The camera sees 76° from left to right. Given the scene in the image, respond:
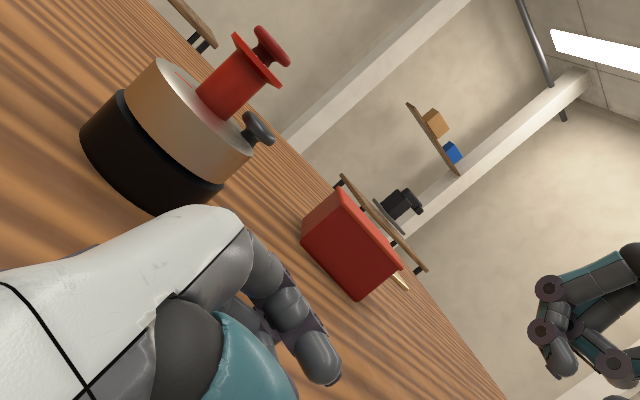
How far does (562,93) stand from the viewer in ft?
19.310

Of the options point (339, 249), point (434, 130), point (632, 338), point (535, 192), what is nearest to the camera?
point (339, 249)

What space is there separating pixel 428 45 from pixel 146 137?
20.149 feet

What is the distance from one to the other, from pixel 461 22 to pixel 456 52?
0.405m

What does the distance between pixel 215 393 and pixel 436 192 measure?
6400 millimetres

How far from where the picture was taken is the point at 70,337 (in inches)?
2.82

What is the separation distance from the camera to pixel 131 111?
290mm

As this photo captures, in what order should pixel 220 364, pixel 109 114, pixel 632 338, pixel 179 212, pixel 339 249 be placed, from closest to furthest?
1. pixel 220 364
2. pixel 179 212
3. pixel 109 114
4. pixel 339 249
5. pixel 632 338

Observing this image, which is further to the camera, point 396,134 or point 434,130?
point 396,134

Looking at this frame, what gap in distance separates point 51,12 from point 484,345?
18.803 feet

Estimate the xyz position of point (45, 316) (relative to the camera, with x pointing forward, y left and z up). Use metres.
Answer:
(0.071, 0.047, -0.020)

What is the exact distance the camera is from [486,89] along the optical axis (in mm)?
6477

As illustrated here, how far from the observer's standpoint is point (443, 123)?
559.3 cm

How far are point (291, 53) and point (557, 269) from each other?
4370 mm

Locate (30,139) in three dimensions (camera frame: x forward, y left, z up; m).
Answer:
(0.253, 0.178, 0.037)

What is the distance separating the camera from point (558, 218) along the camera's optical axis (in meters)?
5.610

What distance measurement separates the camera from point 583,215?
5425mm

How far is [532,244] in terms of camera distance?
5.622m

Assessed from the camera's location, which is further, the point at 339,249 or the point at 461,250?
the point at 461,250

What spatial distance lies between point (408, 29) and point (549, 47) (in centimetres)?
264.9

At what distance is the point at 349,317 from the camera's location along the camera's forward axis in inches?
21.07

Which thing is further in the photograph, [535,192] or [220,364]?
[535,192]

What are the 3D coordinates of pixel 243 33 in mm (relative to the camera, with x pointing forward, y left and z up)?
(5003, 930, 2023)
